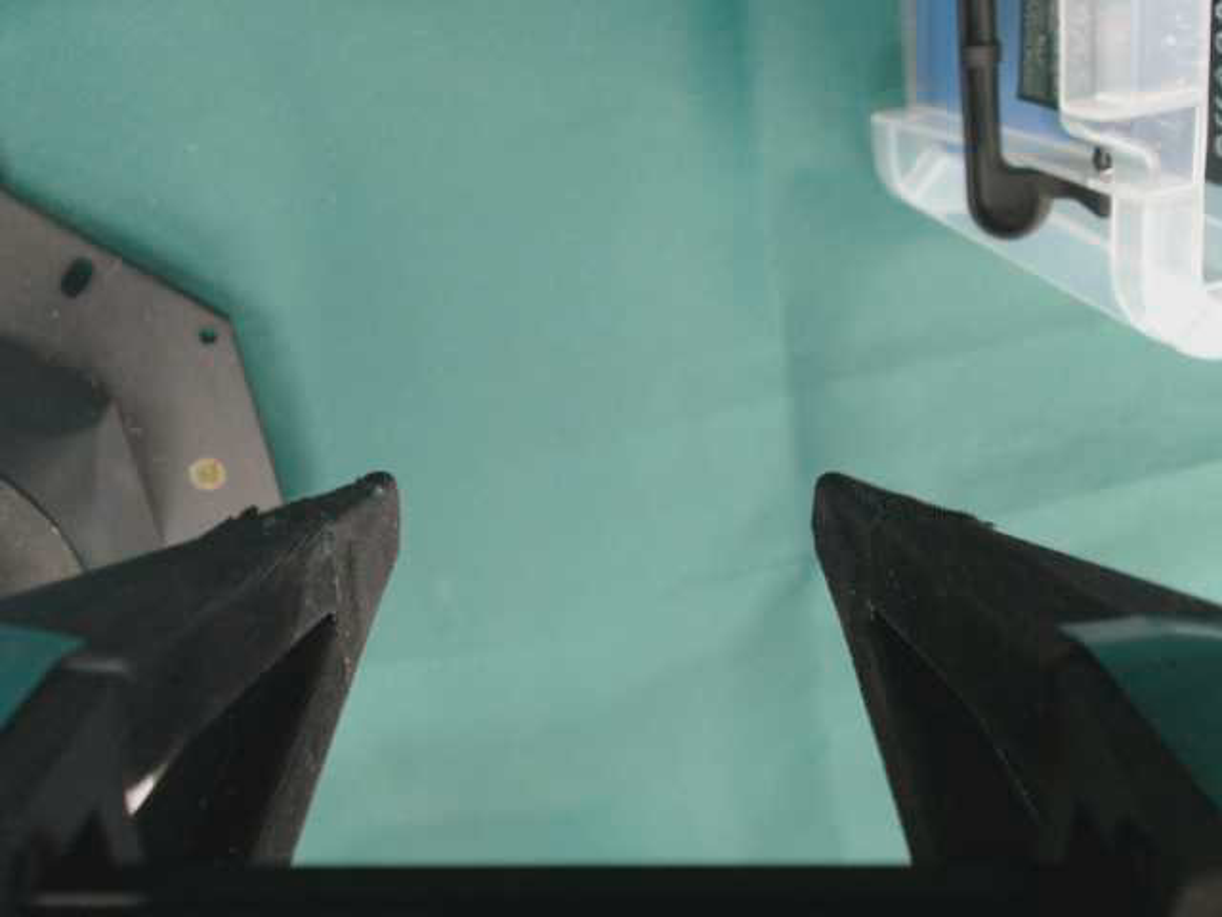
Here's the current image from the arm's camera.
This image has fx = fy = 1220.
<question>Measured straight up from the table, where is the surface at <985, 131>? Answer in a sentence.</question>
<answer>It's 9.6cm up.</answer>
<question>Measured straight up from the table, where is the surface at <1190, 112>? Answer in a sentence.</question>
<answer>It's 16.0cm up.</answer>
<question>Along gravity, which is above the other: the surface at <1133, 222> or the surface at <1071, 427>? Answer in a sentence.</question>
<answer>It's the surface at <1133, 222>.</answer>
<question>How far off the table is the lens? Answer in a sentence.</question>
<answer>It's 38.6cm up.</answer>
